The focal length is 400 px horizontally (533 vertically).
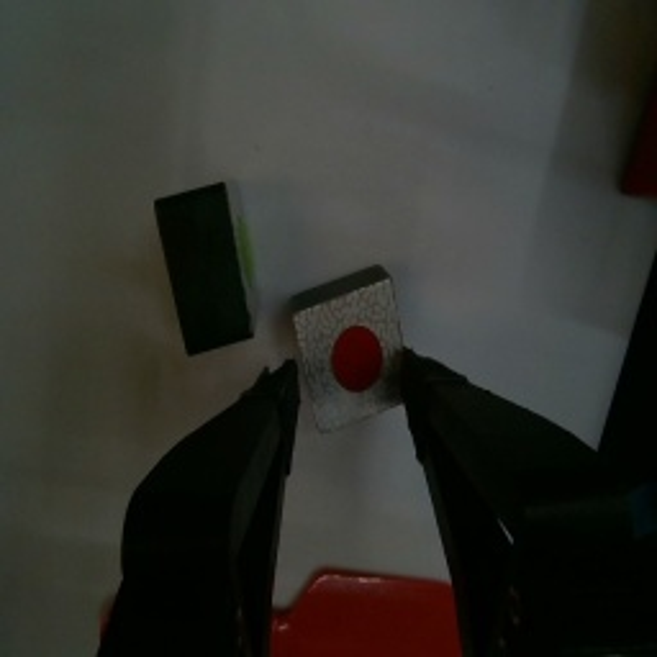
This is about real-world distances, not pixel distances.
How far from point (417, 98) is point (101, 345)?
0.444 ft

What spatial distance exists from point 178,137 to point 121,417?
8.3 cm

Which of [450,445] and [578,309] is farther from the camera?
[578,309]

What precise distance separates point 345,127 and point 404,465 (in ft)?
0.35

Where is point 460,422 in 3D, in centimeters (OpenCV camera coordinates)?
(3.1, 1.6, 9.5)

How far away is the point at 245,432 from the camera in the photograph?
9.4cm

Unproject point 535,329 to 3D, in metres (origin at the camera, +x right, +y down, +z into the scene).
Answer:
(0.086, 0.000, 0.169)

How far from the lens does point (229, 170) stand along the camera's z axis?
0.14 meters

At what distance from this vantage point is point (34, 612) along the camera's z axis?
0.17 metres

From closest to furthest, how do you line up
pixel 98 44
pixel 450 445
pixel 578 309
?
pixel 450 445
pixel 98 44
pixel 578 309

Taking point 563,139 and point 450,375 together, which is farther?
point 563,139

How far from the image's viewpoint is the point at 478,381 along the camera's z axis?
17.2 cm

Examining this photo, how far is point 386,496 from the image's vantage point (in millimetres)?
179

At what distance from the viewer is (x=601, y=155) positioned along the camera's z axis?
15.5 centimetres

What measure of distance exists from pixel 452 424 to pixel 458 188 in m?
0.08

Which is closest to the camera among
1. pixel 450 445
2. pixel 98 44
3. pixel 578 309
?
pixel 450 445

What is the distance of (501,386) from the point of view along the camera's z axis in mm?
174

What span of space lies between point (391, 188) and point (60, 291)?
12.5cm

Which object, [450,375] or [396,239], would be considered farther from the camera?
[396,239]

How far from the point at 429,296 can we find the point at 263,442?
0.09 meters

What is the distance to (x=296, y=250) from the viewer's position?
5.95 inches

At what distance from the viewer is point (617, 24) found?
14.5 cm

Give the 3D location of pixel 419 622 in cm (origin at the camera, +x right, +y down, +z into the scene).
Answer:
(4.2, 10.5, 19.0)
